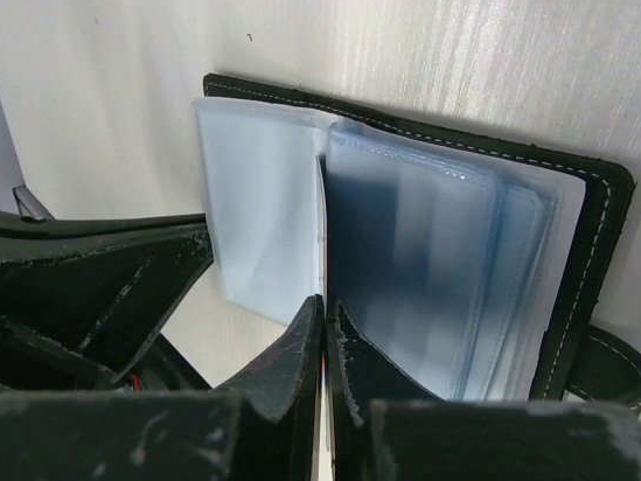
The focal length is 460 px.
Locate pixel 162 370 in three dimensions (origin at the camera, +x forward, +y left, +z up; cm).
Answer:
(36.9, 12.6, -10.4)

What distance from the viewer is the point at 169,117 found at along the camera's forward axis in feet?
0.758

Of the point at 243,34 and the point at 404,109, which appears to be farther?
the point at 243,34

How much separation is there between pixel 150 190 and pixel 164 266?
0.092m

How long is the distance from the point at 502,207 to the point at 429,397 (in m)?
0.054

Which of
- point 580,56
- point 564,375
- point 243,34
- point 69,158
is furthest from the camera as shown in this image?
point 69,158

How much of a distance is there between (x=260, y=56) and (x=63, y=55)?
0.219 meters

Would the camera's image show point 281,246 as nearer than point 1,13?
Yes

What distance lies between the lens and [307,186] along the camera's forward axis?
0.533ft

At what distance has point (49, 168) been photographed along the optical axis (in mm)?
443

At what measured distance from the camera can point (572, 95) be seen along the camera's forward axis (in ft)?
0.313

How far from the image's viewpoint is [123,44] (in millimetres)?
242

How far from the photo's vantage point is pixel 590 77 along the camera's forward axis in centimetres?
9.2

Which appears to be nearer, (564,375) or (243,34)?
(564,375)

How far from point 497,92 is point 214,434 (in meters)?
0.103

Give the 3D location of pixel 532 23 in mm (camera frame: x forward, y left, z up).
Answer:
(97, -46, 47)

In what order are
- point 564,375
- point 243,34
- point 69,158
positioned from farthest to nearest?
point 69,158 → point 243,34 → point 564,375

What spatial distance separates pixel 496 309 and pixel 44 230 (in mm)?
177

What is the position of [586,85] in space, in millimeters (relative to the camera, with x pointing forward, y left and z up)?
(93, -56, 32)

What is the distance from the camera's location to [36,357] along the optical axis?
181 mm

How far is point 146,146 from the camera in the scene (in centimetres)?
26.2

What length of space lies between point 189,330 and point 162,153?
127 millimetres

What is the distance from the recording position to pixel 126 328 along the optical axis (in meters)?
0.206
